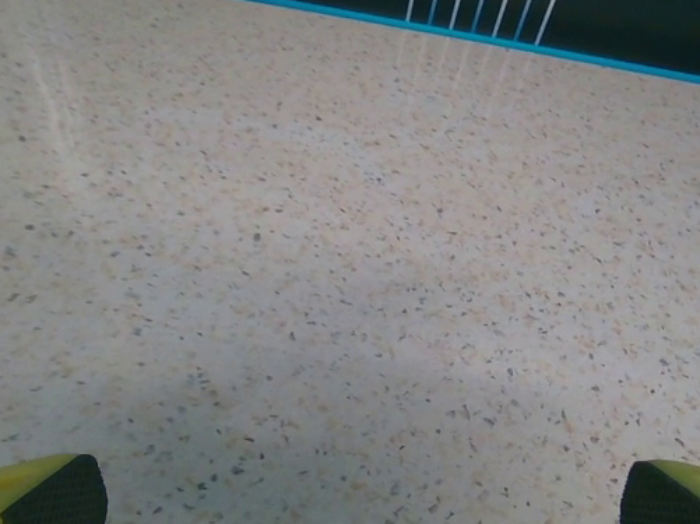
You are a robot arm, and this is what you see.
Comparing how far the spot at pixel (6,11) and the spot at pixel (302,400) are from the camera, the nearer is the spot at pixel (302,400).
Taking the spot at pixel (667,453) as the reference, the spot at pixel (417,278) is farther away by 4.6 cm.
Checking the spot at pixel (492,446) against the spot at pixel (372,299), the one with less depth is the spot at pixel (492,446).
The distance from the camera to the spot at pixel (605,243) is 28.4 cm.
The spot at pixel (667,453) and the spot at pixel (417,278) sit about 12.2 cm from each other.
